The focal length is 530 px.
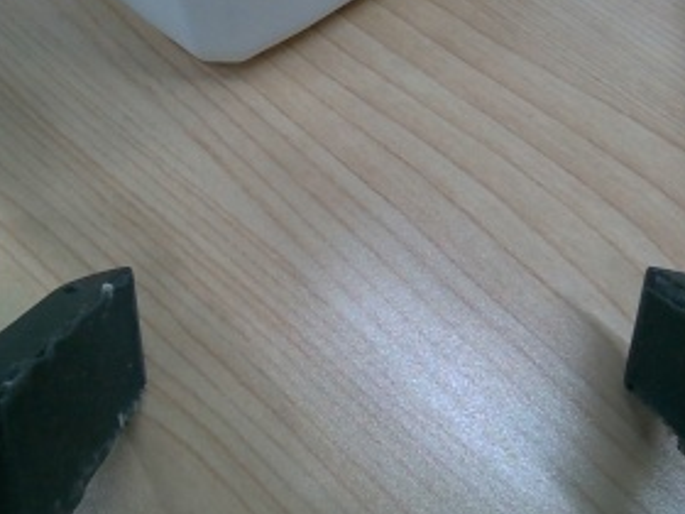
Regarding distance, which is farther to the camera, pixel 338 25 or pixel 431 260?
pixel 338 25

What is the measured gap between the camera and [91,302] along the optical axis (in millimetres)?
72

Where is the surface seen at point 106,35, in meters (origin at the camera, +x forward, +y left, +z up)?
(0.142, 0.064, 0.060)

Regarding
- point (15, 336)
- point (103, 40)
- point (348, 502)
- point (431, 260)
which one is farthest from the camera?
point (103, 40)

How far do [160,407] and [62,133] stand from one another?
0.073 meters

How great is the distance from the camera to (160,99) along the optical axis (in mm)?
132

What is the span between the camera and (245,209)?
117 mm

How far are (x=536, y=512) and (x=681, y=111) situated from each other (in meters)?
0.101

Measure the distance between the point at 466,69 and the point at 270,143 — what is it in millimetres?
54

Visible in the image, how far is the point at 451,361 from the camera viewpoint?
0.102m

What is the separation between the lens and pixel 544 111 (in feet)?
0.426

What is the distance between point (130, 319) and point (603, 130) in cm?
11.3

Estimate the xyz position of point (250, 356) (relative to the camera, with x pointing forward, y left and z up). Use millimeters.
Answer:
(102, 18, -19)

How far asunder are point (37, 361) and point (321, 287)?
58 millimetres

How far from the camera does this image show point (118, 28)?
0.471 feet

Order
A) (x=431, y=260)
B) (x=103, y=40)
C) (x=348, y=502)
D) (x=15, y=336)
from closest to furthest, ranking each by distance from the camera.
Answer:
(x=15, y=336), (x=348, y=502), (x=431, y=260), (x=103, y=40)

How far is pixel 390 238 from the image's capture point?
11.4cm

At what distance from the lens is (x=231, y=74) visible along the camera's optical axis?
0.136 metres

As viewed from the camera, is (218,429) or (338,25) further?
(338,25)

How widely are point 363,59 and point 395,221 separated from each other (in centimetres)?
4.9

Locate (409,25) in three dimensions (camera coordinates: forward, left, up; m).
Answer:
(0.143, -0.018, 0.062)

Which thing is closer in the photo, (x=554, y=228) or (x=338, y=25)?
(x=554, y=228)

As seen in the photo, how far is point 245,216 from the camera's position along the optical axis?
117 millimetres
